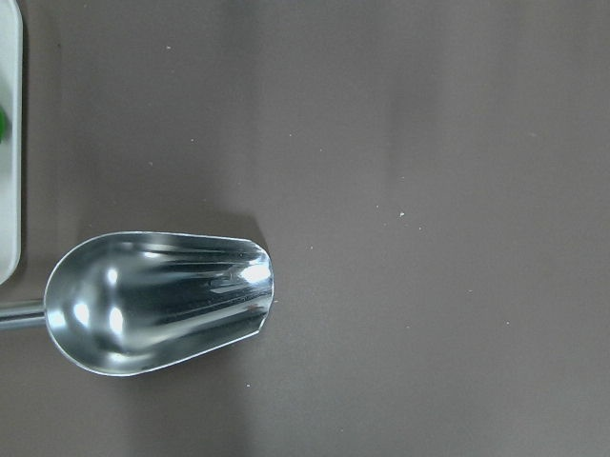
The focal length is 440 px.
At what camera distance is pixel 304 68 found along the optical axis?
307mm

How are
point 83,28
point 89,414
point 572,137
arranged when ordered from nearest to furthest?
point 83,28, point 572,137, point 89,414

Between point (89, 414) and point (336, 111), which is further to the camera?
point (89, 414)

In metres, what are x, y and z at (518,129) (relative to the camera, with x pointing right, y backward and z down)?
(0.153, -0.318, -0.071)

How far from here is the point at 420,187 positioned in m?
0.323

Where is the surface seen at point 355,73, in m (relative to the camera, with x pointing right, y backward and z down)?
(0.034, -0.309, -0.107)

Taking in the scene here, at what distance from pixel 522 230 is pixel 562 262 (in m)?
0.041

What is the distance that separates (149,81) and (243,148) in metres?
0.079

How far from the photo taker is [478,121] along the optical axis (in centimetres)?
31.6

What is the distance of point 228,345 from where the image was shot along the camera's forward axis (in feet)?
1.107

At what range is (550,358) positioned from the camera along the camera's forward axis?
1.136 ft

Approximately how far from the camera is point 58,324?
28.4cm

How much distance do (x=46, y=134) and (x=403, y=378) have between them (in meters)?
0.320

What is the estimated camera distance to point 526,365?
0.347m

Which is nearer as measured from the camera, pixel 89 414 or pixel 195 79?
pixel 195 79

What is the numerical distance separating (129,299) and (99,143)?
0.368 feet

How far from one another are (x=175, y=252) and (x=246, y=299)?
60 mm

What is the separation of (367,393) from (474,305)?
0.355 ft

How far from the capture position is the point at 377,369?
0.344m

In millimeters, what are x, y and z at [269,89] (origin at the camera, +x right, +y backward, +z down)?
(-26, -309, -96)

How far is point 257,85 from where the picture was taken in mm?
308

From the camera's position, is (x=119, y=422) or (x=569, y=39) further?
(x=119, y=422)

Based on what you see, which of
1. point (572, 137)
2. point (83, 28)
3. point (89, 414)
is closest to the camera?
point (83, 28)
